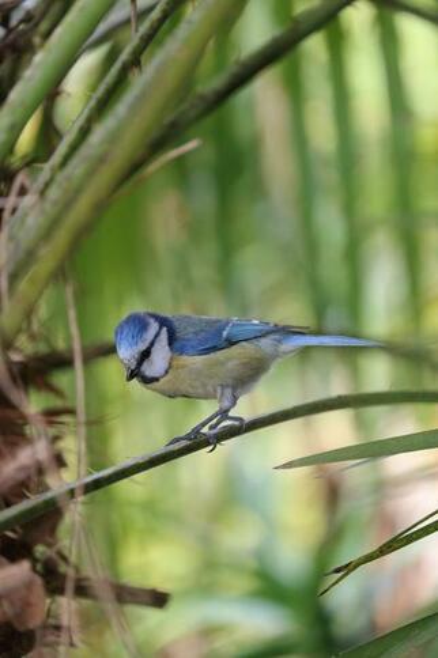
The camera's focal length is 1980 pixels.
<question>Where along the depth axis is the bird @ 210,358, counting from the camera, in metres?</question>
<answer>Approximately 0.875 metres.</answer>
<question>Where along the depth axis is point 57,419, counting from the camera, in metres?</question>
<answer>Approximately 0.777 metres.</answer>
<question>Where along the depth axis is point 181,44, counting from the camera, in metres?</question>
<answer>Approximately 0.661 metres.</answer>
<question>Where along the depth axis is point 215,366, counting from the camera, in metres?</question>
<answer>Approximately 0.873 metres.</answer>
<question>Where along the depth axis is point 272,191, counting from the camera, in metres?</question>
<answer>Approximately 0.966 metres.</answer>
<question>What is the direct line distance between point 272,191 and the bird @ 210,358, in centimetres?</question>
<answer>Approximately 12.5 centimetres.</answer>
